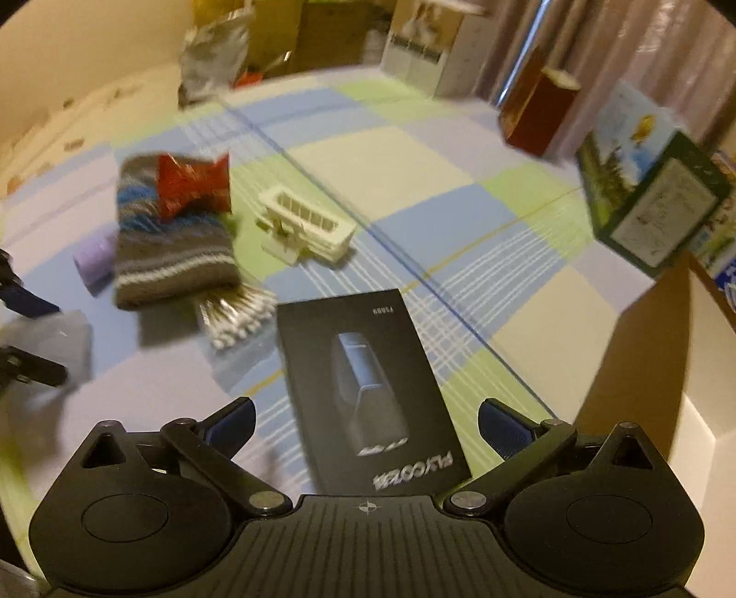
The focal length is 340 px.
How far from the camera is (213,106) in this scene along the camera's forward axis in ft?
1.228

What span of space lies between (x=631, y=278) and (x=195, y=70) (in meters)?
1.263

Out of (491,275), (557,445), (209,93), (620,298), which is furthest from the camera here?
(209,93)

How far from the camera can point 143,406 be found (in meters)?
0.175

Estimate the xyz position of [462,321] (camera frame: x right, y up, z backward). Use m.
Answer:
(0.074, -0.002, -0.260)

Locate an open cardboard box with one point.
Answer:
[663, 368]

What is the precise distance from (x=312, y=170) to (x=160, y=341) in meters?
0.223

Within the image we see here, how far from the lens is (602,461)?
0.061 metres

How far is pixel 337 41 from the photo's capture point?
3.171 feet

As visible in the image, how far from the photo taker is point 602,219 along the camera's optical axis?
36.2 cm

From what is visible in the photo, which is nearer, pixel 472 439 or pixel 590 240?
pixel 472 439

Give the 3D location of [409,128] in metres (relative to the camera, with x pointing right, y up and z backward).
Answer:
(0.058, 0.259, -0.416)

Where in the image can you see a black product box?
(368,387)

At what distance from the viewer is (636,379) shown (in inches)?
7.11

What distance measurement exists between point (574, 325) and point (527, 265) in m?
0.075

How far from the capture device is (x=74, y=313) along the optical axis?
0.189 meters

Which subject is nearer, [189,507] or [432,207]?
[189,507]

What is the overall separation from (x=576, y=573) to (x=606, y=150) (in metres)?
0.570

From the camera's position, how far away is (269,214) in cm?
25.2
